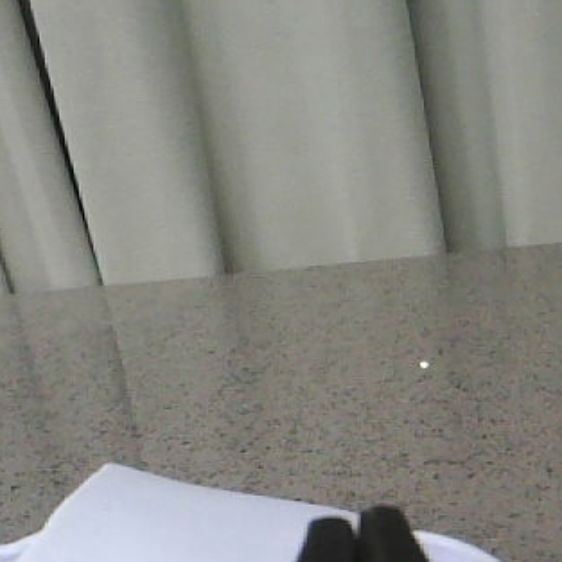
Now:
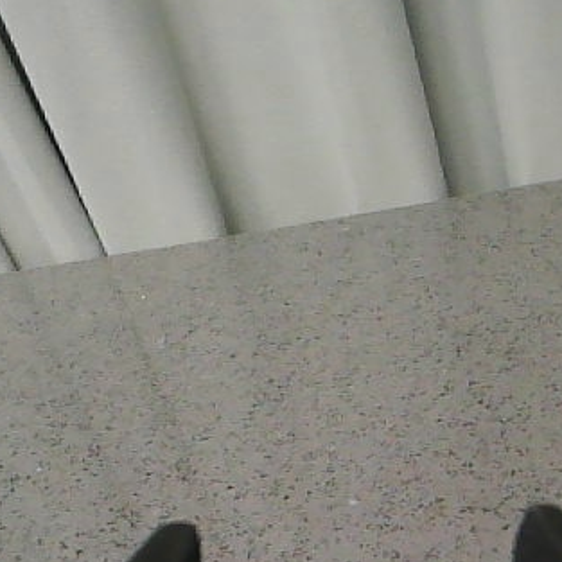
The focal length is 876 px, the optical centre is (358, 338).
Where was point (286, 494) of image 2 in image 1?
[244, 450]
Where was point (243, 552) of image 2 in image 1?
hidden
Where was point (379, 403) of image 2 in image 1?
[354, 386]
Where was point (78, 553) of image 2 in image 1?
[13, 488]
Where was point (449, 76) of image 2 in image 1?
[456, 136]
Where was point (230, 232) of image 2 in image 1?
[228, 271]
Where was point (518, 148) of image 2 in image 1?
[517, 209]
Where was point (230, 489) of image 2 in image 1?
[186, 444]
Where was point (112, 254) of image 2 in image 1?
[108, 283]
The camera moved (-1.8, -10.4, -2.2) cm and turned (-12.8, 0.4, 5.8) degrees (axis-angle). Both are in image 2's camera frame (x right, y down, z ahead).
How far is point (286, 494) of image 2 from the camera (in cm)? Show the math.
In image 1: (244, 450)
Lens distortion: small
Corrected for the turn = (244, 450) rotated by (12.8, -0.4, -5.8) degrees = (240, 265)
Shift in y = 265 - 494 = -229 px
Pixels from centre = 265 - 338 = -73 px
Depth = (focal length · move down - pixels from centre · move ahead) / shift = (876 · (-10.4) - (-73) · (-2.2)) / (-229) = (-9110.4 - 160.6) / (-229) = -9271 / (-229) = 40.5 cm
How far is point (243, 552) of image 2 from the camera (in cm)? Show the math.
In image 1: hidden, so can't triangulate
Depth by eye ≈ 38.0 cm
